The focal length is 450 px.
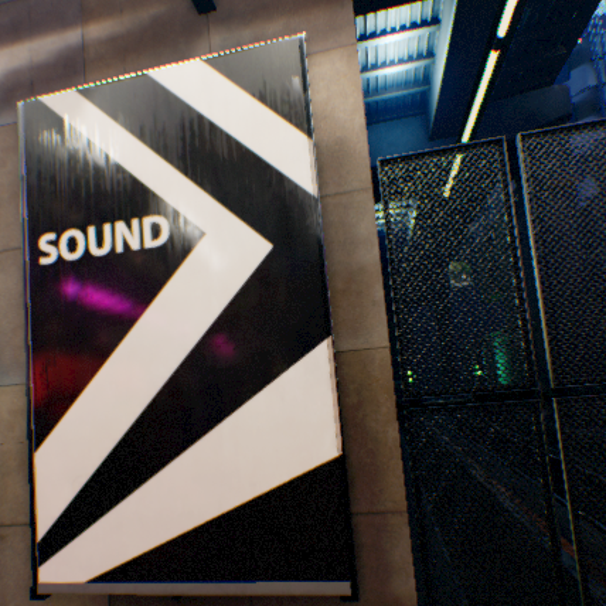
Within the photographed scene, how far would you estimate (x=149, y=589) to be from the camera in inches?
131

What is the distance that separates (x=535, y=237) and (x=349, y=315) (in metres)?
1.83

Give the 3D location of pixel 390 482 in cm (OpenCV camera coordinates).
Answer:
(78, 163, 399)

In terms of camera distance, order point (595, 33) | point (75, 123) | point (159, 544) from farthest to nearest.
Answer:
point (595, 33)
point (75, 123)
point (159, 544)

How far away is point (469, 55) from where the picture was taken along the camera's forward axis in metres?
17.2

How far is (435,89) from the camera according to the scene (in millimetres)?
19623

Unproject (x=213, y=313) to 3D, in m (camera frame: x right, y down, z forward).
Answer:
(-0.73, 0.10, 3.63)

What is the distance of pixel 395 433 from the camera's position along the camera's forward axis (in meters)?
4.05

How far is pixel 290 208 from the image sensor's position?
3671mm

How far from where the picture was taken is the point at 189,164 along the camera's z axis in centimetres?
389

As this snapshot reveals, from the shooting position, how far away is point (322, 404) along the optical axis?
3362 millimetres

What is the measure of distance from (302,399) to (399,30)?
18.1 meters

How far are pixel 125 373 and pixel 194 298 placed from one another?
86cm

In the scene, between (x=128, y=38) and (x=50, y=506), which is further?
(x=128, y=38)

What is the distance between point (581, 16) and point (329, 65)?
18.9 meters

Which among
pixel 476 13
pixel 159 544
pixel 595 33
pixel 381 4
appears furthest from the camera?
pixel 595 33

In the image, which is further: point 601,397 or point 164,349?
point 601,397

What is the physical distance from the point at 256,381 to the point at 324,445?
71cm

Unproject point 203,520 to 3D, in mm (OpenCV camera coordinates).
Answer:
(-783, 1704, 3356)

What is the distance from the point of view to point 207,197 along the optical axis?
3.81 meters

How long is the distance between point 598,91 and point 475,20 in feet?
50.3

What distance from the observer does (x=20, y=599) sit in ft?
14.3
